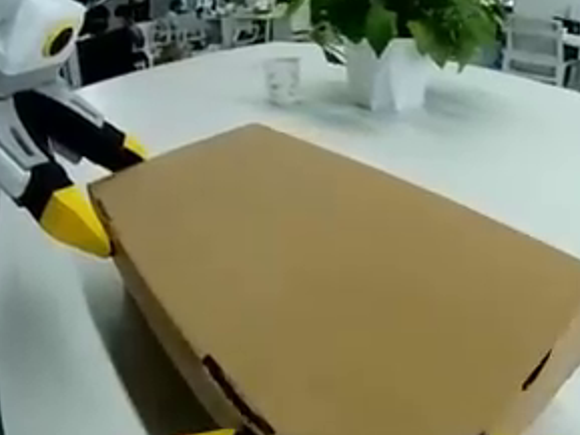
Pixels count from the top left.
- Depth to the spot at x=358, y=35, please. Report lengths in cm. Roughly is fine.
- 61 centimeters
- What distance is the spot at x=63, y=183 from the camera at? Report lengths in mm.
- 218 millimeters
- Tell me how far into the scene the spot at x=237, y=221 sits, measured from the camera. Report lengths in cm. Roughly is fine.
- 21 centimeters
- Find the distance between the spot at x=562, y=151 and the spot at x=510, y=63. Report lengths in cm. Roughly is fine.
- 286 centimeters
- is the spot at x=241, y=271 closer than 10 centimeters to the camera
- nope
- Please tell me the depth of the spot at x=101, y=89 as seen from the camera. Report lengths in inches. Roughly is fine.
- 50 inches
